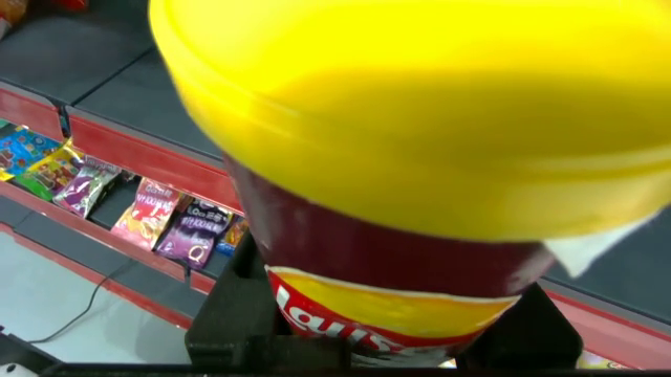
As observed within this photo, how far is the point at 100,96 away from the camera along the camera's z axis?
0.381 m

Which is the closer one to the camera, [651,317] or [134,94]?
[651,317]

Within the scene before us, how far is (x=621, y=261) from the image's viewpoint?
0.277 metres

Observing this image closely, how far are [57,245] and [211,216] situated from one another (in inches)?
29.29

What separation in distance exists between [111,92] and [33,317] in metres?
1.165

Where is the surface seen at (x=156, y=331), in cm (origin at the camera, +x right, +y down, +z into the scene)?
(-56.6, 44.2, 109.3)

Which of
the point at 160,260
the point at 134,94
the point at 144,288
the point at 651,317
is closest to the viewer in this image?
the point at 651,317

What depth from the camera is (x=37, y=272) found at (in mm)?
1194

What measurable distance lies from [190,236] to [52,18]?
425 mm

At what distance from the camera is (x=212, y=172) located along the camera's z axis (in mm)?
316

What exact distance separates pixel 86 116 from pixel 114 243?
0.500m

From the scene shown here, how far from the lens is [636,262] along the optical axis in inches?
10.89

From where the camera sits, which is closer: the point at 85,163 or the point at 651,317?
the point at 651,317

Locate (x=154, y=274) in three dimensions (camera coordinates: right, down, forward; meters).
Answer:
(-0.569, 0.262, 1.084)

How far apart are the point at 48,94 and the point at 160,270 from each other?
1.510 ft

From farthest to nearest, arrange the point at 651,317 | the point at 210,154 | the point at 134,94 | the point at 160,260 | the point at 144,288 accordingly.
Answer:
the point at 144,288
the point at 160,260
the point at 134,94
the point at 210,154
the point at 651,317

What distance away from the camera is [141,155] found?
0.340 meters

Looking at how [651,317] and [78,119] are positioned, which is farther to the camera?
[78,119]

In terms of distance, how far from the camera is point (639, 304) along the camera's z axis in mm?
258

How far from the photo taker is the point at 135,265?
1.098 metres

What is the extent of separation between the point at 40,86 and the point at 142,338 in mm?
945

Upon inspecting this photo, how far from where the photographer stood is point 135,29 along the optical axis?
0.472 meters

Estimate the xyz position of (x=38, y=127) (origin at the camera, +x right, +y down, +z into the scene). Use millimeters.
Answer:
(-332, -72, 385)
